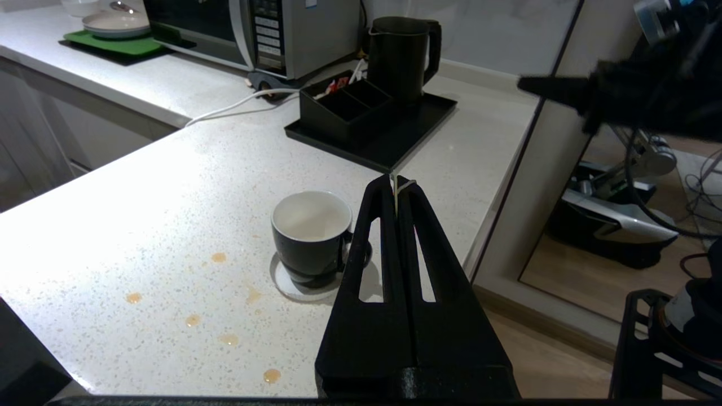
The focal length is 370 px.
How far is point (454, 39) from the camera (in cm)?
99.2
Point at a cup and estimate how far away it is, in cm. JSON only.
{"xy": [312, 215], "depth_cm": 42.8}
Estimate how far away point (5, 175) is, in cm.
154.0
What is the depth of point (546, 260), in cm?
173.2
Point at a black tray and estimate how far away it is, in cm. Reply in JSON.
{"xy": [384, 151], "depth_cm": 70.3}
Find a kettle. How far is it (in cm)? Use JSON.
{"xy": [399, 34], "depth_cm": 70.4}
